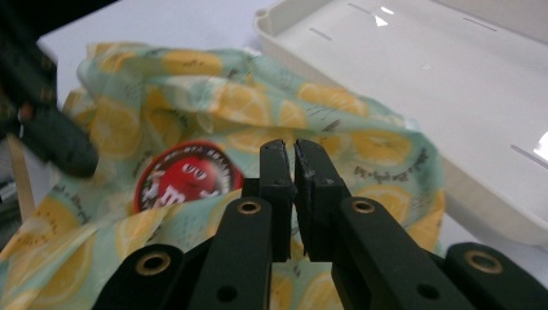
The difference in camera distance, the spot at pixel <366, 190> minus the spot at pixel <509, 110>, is -0.07 m.
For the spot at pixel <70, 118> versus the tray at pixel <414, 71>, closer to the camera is the spot at pixel <70, 118>.
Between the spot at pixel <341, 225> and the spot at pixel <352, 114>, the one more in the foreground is the spot at pixel <341, 225>.
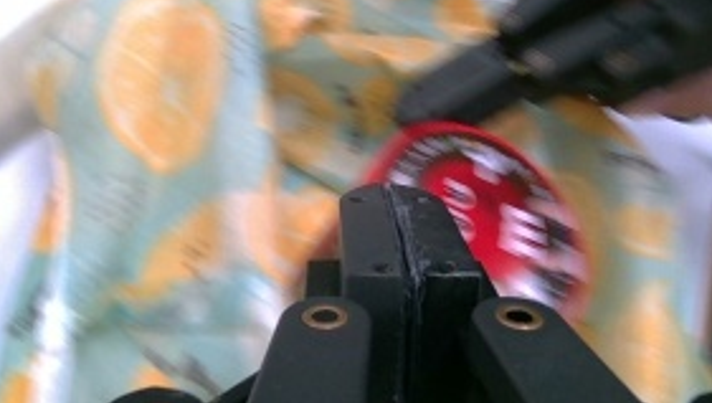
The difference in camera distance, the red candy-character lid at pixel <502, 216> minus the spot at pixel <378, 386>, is 0.06 m.
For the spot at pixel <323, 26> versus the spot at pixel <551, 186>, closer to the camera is the spot at pixel <551, 186>.
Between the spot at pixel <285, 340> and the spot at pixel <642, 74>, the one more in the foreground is the spot at pixel <285, 340>.
